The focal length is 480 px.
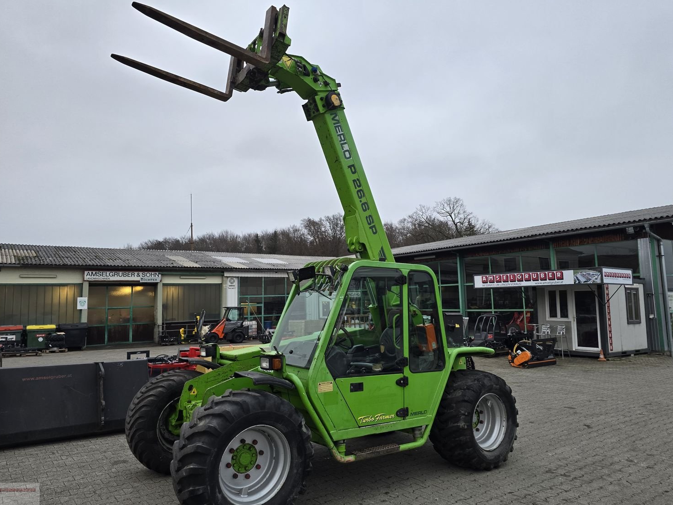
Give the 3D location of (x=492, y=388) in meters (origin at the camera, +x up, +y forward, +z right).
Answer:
(-1.49, 5.29, 1.71)

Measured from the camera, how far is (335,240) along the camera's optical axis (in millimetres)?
63756

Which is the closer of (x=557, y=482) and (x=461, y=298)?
(x=557, y=482)

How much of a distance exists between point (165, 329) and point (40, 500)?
65.2ft

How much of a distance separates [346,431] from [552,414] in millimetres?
5037

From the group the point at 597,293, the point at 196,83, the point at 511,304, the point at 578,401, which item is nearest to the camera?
the point at 196,83

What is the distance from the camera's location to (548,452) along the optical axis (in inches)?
229

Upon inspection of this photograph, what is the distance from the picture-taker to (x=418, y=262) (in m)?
24.7

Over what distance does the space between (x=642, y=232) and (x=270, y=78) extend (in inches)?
593

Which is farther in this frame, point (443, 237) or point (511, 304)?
point (443, 237)

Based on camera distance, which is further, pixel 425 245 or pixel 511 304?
pixel 425 245

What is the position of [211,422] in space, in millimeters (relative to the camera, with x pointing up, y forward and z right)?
(-1276, 3607, -933)

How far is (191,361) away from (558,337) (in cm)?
1469

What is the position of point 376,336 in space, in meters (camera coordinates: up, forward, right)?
(-0.84, 4.83, 0.40)

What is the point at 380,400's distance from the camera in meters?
4.57

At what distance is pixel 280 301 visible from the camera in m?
27.3

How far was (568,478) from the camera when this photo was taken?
16.3 ft

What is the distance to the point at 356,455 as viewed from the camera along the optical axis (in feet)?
14.3

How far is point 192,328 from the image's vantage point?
79.3 feet

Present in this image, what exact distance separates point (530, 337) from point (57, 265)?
19522 millimetres

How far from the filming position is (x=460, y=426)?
4928 millimetres

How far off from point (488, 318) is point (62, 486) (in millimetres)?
16049

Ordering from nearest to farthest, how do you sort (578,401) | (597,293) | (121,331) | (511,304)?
(578,401) → (597,293) → (511,304) → (121,331)
